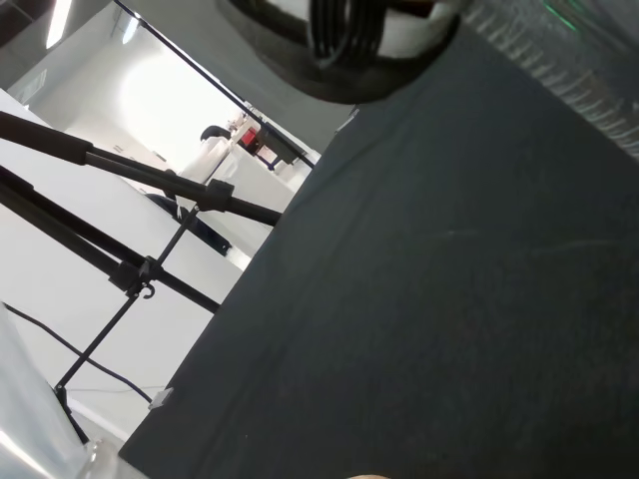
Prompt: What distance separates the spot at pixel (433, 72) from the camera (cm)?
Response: It's roughly 56.8 centimeters from the lens.

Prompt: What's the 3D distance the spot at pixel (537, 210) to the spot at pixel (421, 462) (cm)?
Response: I get 10.9 centimeters.

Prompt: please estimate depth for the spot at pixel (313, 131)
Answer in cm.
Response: It's roughly 213.0 centimeters from the lens.

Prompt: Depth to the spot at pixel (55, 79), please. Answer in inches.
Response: About 279.3 inches from the camera.

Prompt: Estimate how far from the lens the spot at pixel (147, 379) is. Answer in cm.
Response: The depth is 210.0 centimeters.

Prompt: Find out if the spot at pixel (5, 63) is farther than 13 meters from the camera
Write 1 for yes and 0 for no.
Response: 0

